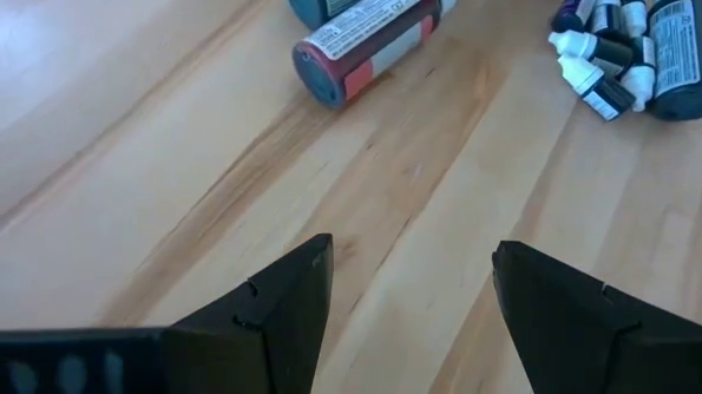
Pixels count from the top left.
Working rightmost-first in the camera view, which should be grasped before the other, the white cap seen at (x=583, y=74) or the red-labelled bottle seen at (x=358, y=45)?
(a) the red-labelled bottle
(b) the white cap
Answer: (b) the white cap
In the camera's image, would moving the red-labelled bottle seen at (x=358, y=45) straight to the right head it toward the white cap seen at (x=583, y=74)?
(a) no
(b) yes
Answer: (b) yes
